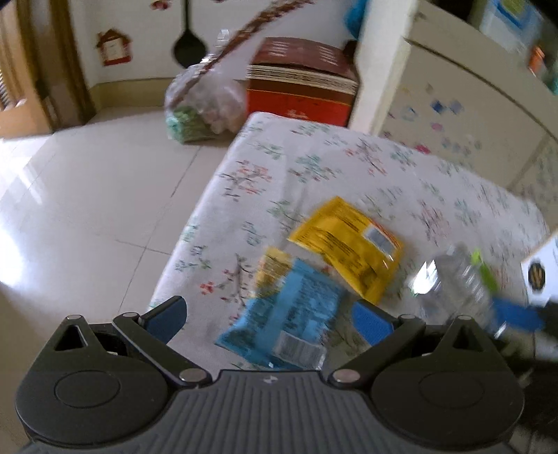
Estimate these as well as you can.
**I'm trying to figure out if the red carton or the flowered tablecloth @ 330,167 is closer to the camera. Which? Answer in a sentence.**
Comparing the red carton and the flowered tablecloth, the smaller distance from the camera belongs to the flowered tablecloth.

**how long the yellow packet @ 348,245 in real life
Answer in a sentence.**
A ruler laid along the yellow packet @ 348,245 would read about 8.6 cm.

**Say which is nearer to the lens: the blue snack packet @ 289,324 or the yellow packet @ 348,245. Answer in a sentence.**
Of the yellow packet @ 348,245 and the blue snack packet @ 289,324, the one nearer the lens is the blue snack packet.

